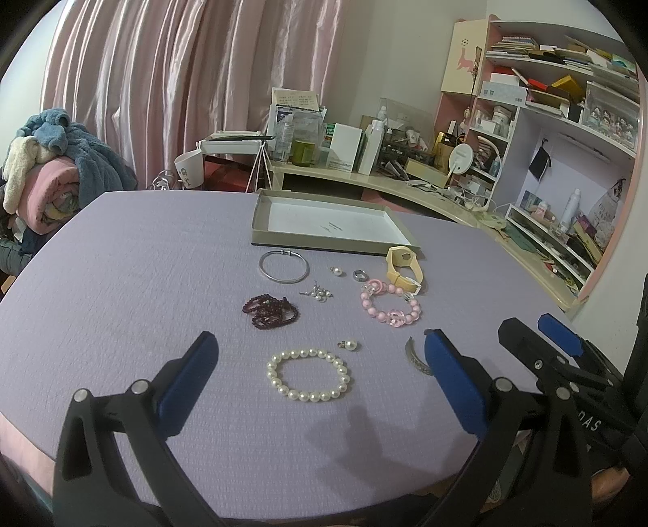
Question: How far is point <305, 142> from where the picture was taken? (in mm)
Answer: 817 mm

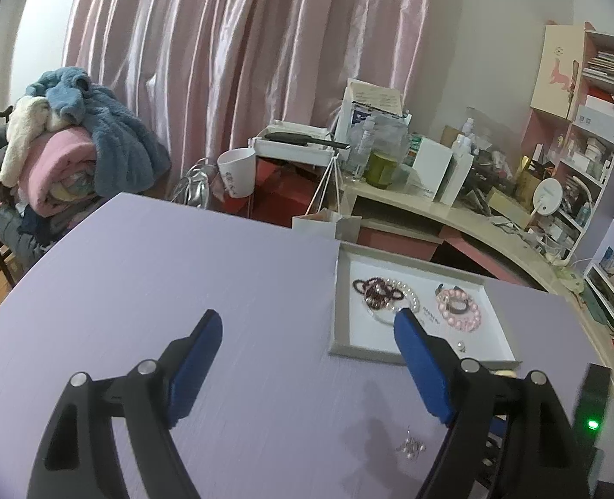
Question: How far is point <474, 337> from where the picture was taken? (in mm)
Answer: 328 mm

